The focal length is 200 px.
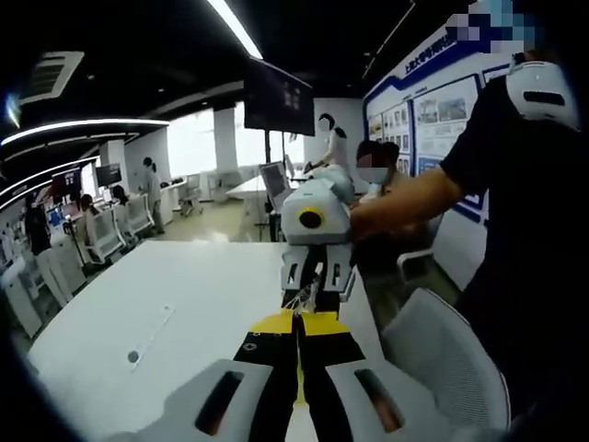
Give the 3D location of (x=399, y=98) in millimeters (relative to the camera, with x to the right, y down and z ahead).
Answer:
(1468, -1762, 2126)

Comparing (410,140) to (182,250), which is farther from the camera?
(410,140)

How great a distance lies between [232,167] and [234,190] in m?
2.758

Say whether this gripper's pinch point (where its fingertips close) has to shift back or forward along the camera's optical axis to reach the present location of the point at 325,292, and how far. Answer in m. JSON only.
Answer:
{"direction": "forward", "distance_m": 0.071}

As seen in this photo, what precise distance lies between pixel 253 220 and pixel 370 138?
3058mm

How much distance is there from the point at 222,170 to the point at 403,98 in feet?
14.529

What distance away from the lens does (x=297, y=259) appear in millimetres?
218

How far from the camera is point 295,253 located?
222 millimetres

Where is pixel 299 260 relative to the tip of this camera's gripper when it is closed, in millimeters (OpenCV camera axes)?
(4, -7, 93)

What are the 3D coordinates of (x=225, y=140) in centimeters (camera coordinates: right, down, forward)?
(-192.2, -212.0, 456.5)

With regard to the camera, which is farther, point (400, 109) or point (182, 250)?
point (400, 109)

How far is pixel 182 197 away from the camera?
4.148 metres

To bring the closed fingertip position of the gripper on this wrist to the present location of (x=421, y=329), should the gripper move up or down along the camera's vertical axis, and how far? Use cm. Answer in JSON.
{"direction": "down", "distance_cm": 15.9}

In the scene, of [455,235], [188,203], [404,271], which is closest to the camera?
[404,271]

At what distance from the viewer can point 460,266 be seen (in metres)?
1.323

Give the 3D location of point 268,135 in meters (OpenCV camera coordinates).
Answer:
(-0.165, -0.470, 0.995)

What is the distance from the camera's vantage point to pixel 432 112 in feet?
4.847

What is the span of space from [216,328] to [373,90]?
4299 mm

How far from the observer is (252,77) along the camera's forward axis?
2.099 feet

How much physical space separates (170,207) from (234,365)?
189.19 inches

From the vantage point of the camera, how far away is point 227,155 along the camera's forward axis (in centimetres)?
467.9

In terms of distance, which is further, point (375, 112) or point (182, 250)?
point (375, 112)

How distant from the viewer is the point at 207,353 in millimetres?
339

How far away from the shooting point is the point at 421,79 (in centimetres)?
144.0

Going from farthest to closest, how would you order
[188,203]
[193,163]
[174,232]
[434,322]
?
[193,163] → [188,203] → [174,232] → [434,322]

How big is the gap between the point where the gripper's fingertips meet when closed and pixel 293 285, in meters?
0.083

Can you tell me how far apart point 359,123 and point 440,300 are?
4821mm
